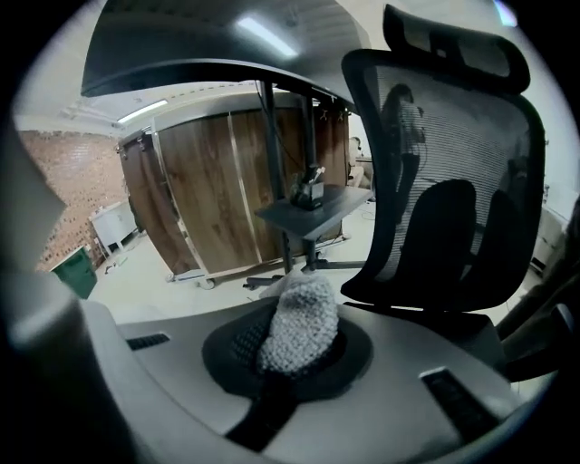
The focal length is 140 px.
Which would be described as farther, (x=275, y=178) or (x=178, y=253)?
(x=178, y=253)

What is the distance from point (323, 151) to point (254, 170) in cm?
38.5

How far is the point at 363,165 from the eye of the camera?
2097 mm

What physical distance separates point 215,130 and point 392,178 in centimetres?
67.2

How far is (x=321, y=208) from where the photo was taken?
1.366 ft

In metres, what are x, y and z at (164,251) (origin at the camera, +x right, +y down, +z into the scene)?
(-0.794, 0.130, 0.675)

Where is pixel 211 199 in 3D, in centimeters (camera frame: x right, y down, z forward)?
(-37.9, -14.9, 59.4)

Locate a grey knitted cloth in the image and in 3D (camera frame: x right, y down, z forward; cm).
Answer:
(298, 327), at (0.5, 6.0, 7.4)

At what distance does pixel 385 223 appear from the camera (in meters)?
0.183

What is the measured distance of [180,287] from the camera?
0.836 metres

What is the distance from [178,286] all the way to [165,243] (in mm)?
419

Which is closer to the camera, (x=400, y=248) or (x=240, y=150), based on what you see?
(x=400, y=248)

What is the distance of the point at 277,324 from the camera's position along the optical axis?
0.259ft

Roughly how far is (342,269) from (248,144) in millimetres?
881

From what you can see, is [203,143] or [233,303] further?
[233,303]

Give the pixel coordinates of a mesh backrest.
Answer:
(453, 180)

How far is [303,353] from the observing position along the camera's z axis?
0.063 metres

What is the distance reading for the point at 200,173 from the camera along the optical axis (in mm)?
531

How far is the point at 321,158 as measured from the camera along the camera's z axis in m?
0.677
